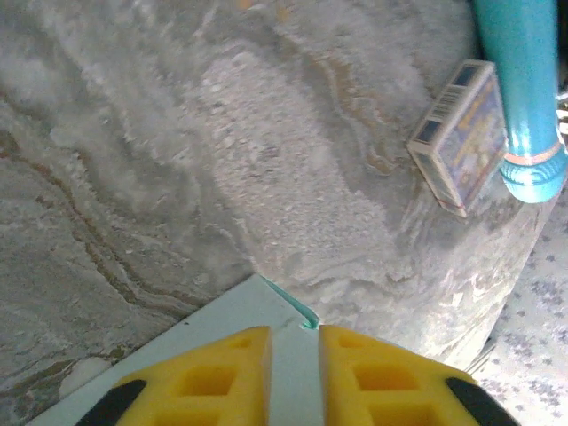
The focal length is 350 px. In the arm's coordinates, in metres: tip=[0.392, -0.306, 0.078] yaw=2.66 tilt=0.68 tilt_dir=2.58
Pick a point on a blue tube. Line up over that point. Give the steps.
Blue tube: pixel (517, 28)
Spot straight below the gripper: (194, 246)
Error right in the picture ≈ 0.171 m
Error up in the picture ≈ 0.072 m
Picture right, in the arm's axes = (cos(yaw), sin(yaw)) = (cos(2.66), sin(2.66)) = (-0.886, 0.463)
Picture up, in the arm's axes = (-sin(yaw), cos(yaw)) = (-0.463, -0.886)
Move = error right · picture right + error up · picture up = 0.171 · (-0.886, 0.463) + 0.072 · (-0.463, -0.886) = (-0.185, 0.015) m
New position = tip + move = (0.392, -0.306) + (-0.185, 0.015) = (0.207, -0.291) m
Length of the move = √((-0.185)² + 0.015²) = 0.186 m
Already lined up (within 0.02 m)? 0.186 ≥ 0.02, so no
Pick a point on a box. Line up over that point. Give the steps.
Box: pixel (458, 142)
Spot straight below the gripper: (194, 246)
Error right in the picture ≈ 0.152 m
Error up in the picture ≈ 0.016 m
Picture right, in the arm's axes = (cos(yaw), sin(yaw)) = (cos(2.66), sin(2.66)) = (-0.886, 0.463)
Picture up, in the arm's axes = (-sin(yaw), cos(yaw)) = (-0.463, -0.886)
Move = error right · picture right + error up · picture up = 0.152 · (-0.886, 0.463) + 0.016 · (-0.463, -0.886) = (-0.142, 0.056) m
New position = tip + move = (0.392, -0.306) + (-0.142, 0.056) = (0.250, -0.250) m
Length of the move = √((-0.142)² + 0.056²) = 0.153 m
Already lined up (within 0.02 m)? 0.153 ≥ 0.02, so no
